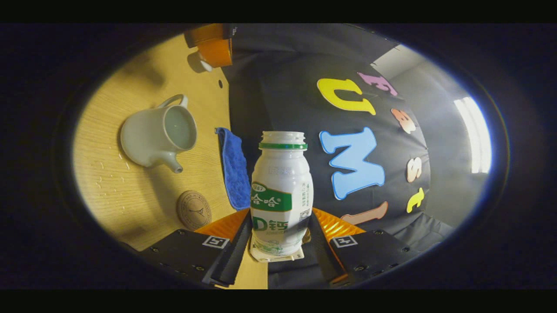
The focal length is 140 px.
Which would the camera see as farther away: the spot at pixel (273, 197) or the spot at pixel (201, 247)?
Of the spot at pixel (273, 197) and the spot at pixel (201, 247), the more remote from the camera is the spot at pixel (273, 197).
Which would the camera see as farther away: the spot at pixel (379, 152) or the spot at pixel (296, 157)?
Of the spot at pixel (379, 152) and the spot at pixel (296, 157), the more remote from the camera is the spot at pixel (379, 152).
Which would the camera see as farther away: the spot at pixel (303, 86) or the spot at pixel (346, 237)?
Of the spot at pixel (303, 86) and the spot at pixel (346, 237), the more remote from the camera is the spot at pixel (303, 86).
